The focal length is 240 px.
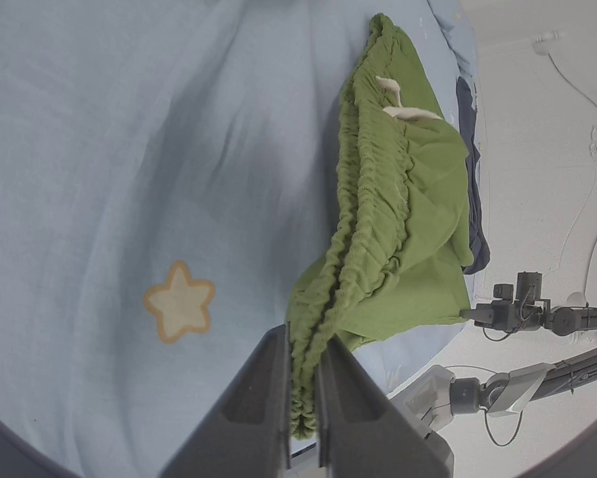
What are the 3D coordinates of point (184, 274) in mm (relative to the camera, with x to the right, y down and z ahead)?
(-53, 17, 108)

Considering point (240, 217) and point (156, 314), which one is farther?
point (240, 217)

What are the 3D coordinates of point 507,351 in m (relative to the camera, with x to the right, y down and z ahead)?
(0.762, 0.447, 0.698)

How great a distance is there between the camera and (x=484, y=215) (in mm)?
851

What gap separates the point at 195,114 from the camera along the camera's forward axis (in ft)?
0.33

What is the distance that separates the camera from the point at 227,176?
0.12 m

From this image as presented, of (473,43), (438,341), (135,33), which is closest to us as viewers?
(135,33)

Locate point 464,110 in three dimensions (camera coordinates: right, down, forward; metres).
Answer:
(0.487, -0.359, 0.560)

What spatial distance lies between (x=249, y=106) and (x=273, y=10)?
0.254 ft

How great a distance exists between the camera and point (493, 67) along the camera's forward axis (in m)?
0.83

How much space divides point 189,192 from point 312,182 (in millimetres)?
85

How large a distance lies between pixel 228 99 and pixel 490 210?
109.7 centimetres

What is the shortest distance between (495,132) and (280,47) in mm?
1192

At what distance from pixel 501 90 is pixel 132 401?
148.9 centimetres

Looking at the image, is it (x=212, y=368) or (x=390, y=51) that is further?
(x=390, y=51)

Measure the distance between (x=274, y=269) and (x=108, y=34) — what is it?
14.8cm

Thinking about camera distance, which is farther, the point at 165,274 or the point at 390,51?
the point at 390,51

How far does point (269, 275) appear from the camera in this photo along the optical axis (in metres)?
0.14

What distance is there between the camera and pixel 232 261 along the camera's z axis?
126 millimetres

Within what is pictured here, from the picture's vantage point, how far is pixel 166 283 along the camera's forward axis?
0.336 feet

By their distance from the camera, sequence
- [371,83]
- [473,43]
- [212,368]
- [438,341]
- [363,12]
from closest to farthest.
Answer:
[212,368] → [371,83] → [363,12] → [438,341] → [473,43]

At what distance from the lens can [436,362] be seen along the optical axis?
0.55 meters

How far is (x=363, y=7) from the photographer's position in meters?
0.20
